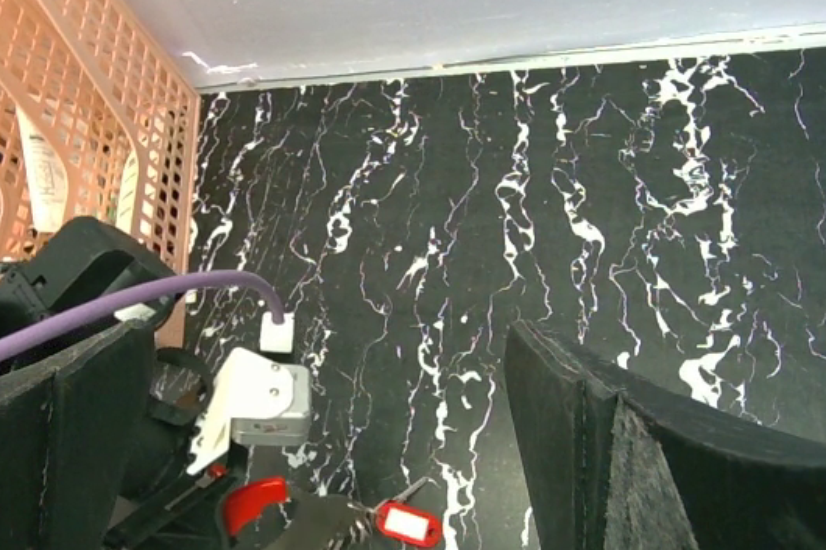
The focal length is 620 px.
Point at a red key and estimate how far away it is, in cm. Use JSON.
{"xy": [407, 522], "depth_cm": 42.7}
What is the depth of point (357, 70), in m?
0.66
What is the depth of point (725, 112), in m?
0.50
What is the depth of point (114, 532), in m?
0.34
